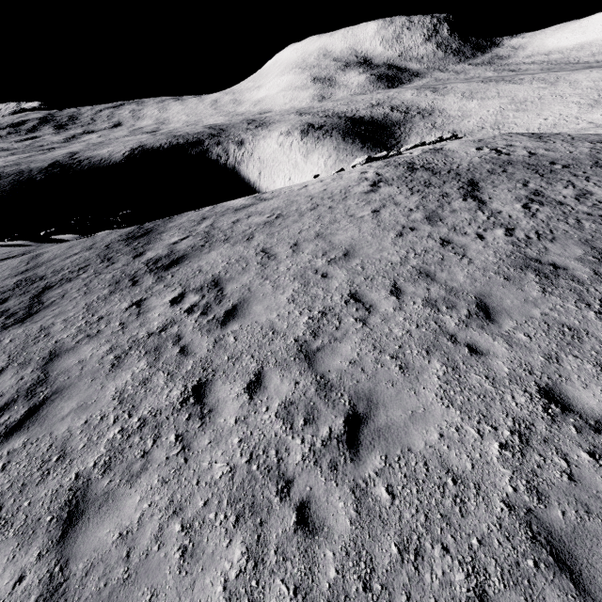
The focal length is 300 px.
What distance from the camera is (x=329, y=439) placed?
4.49m

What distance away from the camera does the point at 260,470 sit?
4.23 metres

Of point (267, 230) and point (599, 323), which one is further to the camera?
point (267, 230)

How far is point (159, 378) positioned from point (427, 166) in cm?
1760

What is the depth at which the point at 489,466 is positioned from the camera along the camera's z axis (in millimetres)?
3957

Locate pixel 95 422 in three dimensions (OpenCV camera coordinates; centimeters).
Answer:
(-354, 210, 519)

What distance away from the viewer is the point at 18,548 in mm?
3760

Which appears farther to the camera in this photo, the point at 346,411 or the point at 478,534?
the point at 346,411

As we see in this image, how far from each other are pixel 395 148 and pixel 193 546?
87038 millimetres

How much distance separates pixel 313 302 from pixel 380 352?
7.32 ft

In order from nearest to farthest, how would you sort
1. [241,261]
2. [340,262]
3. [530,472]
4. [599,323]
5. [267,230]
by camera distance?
[530,472] < [599,323] < [340,262] < [241,261] < [267,230]

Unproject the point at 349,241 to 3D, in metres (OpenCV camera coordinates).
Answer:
(1.63, -2.00, 10.10)

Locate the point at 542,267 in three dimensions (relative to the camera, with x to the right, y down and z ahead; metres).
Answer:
(6.08, -0.84, 7.59)

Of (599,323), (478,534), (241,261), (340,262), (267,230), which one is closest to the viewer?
(478,534)

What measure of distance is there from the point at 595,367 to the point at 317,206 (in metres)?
10.9

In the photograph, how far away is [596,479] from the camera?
3.70m

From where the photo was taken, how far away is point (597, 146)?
16844 millimetres

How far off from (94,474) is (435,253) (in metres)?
9.09

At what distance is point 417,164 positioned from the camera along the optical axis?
17969 millimetres

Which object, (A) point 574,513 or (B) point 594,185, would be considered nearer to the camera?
(A) point 574,513

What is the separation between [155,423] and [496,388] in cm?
564

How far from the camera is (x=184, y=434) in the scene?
4.83 meters

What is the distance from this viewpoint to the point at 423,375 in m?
5.26
